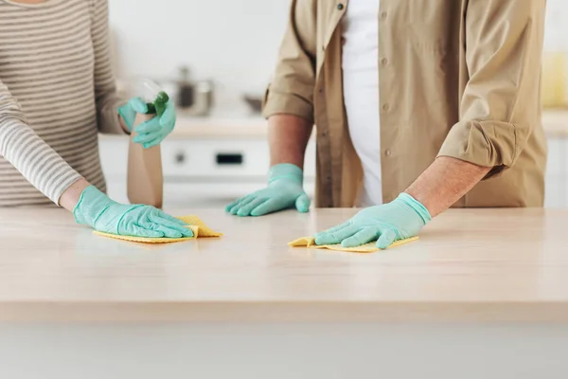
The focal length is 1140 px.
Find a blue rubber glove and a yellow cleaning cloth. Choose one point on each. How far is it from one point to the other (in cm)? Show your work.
Blue rubber glove: pixel (126, 217), depth ~ 179.0 cm
Yellow cleaning cloth: pixel (188, 220), depth ~ 187.2 cm
Difference in the image plane ~ 9.2 cm
Depth difference = 187.2 - 179.0 = 8.2 cm
Straight-line distance = sqrt(difference in the image plane**2 + depth difference**2) = sqrt(9.2**2 + 8.2**2) = 12.3 cm
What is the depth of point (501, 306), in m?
1.411
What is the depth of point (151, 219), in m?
1.793
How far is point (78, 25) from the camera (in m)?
2.160
